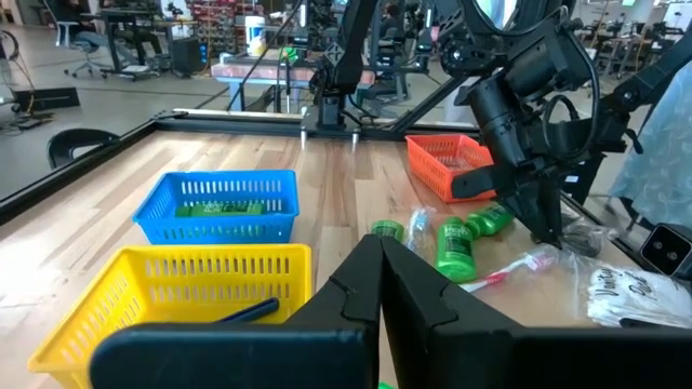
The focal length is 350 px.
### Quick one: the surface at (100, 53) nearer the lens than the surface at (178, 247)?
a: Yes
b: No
b: No

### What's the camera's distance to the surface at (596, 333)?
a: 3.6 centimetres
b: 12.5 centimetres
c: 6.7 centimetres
a: 3.6 centimetres

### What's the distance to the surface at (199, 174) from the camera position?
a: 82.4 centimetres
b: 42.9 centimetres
b: 42.9 centimetres

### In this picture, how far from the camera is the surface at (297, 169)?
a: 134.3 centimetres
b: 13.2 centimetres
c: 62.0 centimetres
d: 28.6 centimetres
c: 62.0 centimetres

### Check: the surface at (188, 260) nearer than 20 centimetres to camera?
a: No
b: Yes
a: No

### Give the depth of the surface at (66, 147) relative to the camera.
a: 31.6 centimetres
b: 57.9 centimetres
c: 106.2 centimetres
b: 57.9 centimetres

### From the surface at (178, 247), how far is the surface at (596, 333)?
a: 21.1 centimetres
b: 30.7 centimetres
b: 30.7 centimetres

